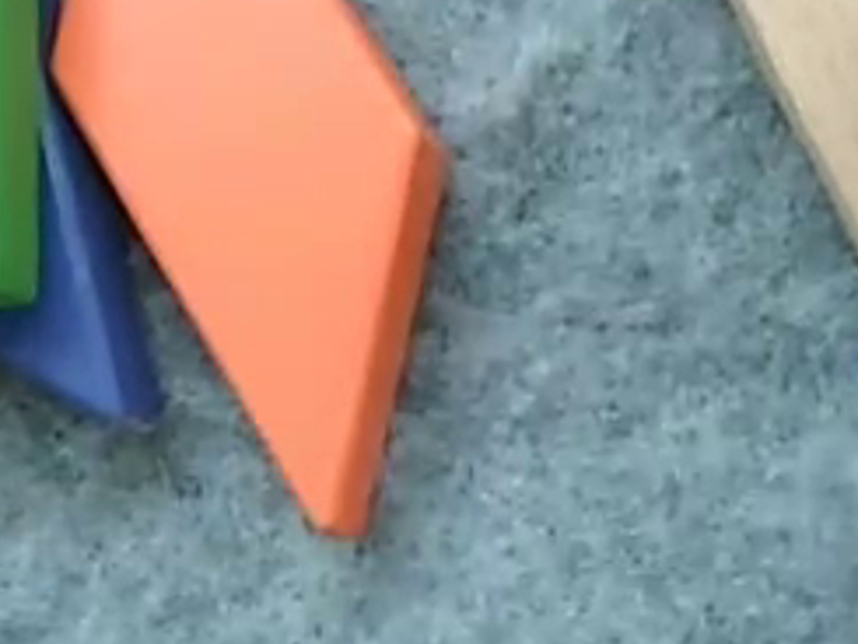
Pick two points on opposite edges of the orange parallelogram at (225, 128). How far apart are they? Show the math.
True span ~ 2.5 cm
Edges: (116, 194), (378, 39)
Span in pixels = sqrt((378 - 116)**2 + (194 - 39)**2) = 304 px
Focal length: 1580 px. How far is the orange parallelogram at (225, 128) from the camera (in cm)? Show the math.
Depth = focal length * true span / span in pixels = 1580 * 2.5 / 304 = 13.0 cm
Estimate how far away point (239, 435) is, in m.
0.14
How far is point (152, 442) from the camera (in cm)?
13.8
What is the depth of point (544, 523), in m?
0.13
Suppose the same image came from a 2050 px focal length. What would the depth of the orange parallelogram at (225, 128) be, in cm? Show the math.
Depth = focal length * true span / span in pixels = 2050 * 2.5 / 304 = 16.9 cm
